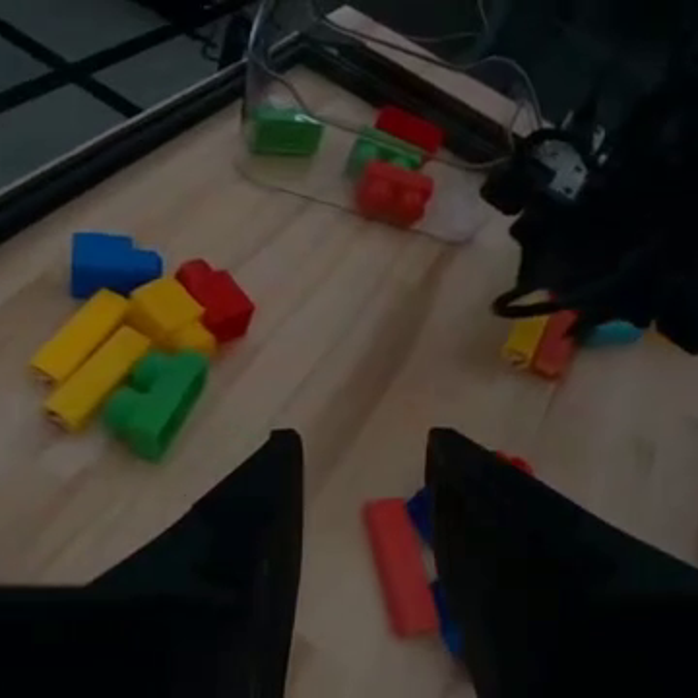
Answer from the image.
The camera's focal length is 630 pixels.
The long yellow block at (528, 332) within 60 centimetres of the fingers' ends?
Yes
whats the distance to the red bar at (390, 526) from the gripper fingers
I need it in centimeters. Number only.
27.9
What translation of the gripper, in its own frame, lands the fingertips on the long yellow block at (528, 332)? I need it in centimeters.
right by 16.4, down by 10.3, forward by 39.6
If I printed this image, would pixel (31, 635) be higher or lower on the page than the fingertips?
Lower
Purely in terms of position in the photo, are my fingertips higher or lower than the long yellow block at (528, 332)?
Lower
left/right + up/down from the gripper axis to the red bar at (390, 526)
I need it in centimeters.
right by 3.4, down by 16.8
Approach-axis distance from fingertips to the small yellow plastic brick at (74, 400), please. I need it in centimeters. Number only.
23.4
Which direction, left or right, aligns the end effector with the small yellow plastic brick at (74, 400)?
left
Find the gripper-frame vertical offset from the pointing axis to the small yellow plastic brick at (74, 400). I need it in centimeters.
down by 9.3
